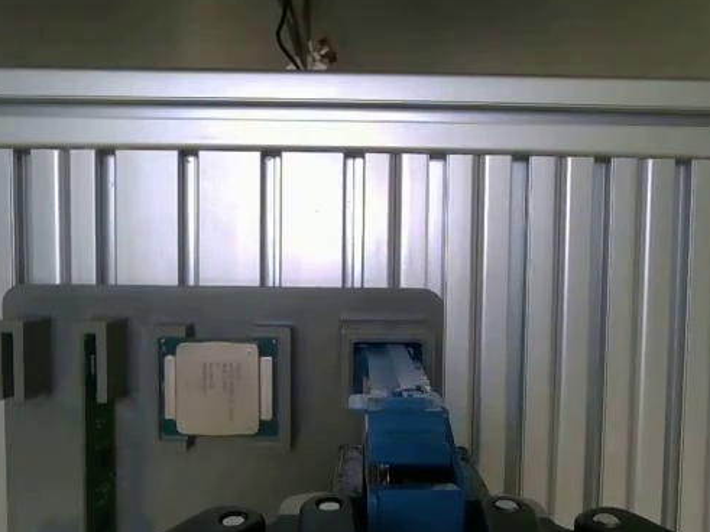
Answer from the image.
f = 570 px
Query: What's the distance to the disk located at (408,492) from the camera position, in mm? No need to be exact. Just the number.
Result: 110
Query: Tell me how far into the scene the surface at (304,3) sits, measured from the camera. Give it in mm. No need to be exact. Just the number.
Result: 1088
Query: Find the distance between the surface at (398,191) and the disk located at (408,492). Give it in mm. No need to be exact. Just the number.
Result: 183
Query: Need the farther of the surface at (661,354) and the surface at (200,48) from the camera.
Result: surface at (200,48)
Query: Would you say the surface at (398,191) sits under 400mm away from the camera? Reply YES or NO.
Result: YES
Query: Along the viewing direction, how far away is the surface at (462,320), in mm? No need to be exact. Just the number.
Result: 275
